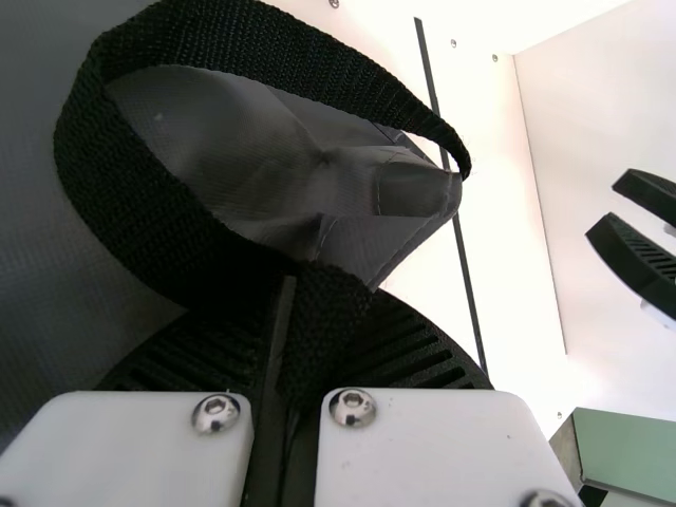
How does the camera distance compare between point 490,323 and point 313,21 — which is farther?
point 490,323

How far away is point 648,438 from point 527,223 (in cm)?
219.0

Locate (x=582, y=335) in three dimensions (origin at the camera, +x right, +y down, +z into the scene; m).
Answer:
(0.464, 0.168, 0.776)

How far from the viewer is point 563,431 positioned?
90.32 inches

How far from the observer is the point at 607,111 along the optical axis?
2.298ft

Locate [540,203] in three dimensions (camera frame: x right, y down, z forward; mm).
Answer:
(392, -85, 796)

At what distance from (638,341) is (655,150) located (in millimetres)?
326

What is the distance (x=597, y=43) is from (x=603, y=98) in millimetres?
94

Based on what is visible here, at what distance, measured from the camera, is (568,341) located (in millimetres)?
796

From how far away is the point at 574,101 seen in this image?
73.6 centimetres

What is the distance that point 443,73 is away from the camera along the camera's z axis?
0.620m

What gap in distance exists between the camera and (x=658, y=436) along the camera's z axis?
6.971 feet

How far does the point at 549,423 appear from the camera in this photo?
0.717 metres

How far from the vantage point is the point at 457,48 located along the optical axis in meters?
0.657

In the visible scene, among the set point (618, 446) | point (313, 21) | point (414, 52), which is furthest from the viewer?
point (618, 446)

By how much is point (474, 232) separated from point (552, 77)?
374 mm

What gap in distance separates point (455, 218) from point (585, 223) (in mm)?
322

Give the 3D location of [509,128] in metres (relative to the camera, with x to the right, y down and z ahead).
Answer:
(0.312, -0.216, 0.745)

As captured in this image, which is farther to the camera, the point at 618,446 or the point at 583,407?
the point at 618,446

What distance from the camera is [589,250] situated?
0.747 metres

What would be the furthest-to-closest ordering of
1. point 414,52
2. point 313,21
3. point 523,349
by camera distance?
point 523,349 > point 414,52 > point 313,21

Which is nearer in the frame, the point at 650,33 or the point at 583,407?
the point at 650,33

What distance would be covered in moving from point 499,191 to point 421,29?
0.285 metres
